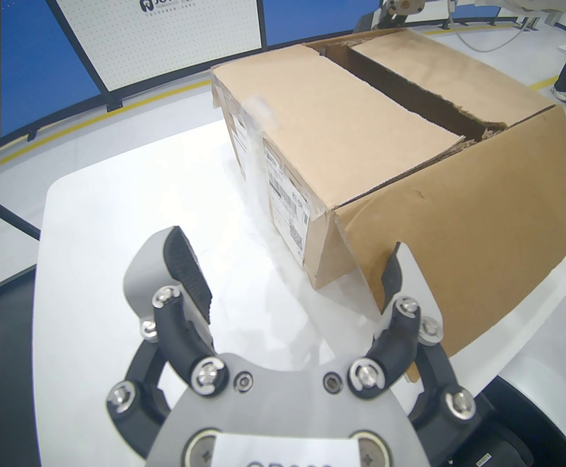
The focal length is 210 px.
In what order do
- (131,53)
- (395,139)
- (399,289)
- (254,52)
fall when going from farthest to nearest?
(254,52), (131,53), (395,139), (399,289)

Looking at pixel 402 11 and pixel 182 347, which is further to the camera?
pixel 402 11

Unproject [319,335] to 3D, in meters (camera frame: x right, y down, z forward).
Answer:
(0.037, 0.114, 0.236)

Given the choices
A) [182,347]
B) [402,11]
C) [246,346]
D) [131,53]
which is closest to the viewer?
[182,347]

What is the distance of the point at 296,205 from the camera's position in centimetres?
17.2

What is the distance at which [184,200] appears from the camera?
1.128 ft

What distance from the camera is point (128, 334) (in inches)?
9.45

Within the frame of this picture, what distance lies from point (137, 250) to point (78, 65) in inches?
90.07

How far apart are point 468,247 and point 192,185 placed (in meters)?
0.37

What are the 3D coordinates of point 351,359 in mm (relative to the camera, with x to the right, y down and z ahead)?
(19, 37, 60)

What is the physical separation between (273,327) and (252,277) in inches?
2.66

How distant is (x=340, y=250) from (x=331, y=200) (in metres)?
0.07

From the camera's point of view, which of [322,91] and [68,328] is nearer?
[322,91]

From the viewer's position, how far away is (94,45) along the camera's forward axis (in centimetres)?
144.9

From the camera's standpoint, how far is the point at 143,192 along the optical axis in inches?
14.02

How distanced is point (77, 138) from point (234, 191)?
2146 millimetres

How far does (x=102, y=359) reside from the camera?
8.91 inches

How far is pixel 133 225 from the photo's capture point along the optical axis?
0.32 metres

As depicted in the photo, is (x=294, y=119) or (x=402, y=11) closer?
(x=294, y=119)

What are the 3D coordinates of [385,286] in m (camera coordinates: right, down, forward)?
(0.053, 0.028, 0.112)

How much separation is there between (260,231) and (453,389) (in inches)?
10.57

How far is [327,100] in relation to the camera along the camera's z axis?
0.18 metres

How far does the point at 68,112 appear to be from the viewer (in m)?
1.66
